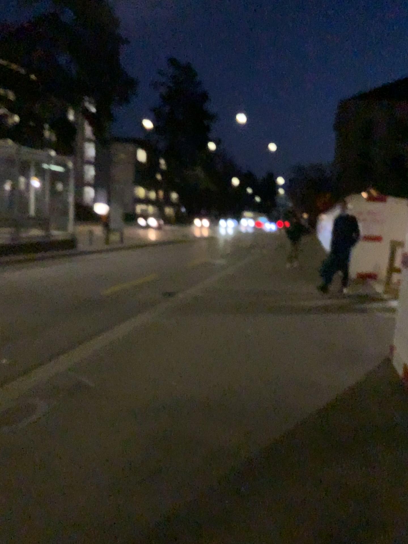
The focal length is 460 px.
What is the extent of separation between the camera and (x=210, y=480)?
233cm

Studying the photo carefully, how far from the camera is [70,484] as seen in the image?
2.25 m

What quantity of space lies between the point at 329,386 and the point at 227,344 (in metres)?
1.42

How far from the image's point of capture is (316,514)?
2117 millimetres

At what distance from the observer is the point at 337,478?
2.42 meters

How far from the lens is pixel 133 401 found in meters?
3.30

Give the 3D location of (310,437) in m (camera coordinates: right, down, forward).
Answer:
(0.67, 1.08, 2.88)

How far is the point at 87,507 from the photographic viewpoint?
2.08 meters

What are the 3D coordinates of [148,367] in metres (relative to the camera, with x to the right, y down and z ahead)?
(-0.48, 0.90, 4.07)

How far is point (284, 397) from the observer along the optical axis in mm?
3531

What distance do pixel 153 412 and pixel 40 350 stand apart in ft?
6.31

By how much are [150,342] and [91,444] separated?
2.29 m

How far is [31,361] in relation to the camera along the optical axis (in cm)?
420

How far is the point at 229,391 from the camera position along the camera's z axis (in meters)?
3.61

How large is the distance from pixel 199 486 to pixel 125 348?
8.24 feet

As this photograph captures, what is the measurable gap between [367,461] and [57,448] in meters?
1.77

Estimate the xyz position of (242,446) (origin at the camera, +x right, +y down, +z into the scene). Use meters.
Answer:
(0.23, 1.07, 2.71)
